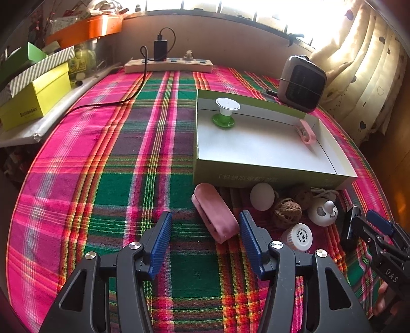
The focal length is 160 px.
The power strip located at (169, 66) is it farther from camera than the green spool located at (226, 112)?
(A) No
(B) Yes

(B)

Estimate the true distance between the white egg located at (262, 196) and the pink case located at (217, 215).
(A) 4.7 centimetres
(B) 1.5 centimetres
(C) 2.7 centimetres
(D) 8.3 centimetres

(A)

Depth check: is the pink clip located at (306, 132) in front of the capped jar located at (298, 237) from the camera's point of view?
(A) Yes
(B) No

(B)

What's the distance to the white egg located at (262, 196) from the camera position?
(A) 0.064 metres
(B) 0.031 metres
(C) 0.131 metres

(C)

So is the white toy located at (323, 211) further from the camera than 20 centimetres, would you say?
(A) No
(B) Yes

(A)

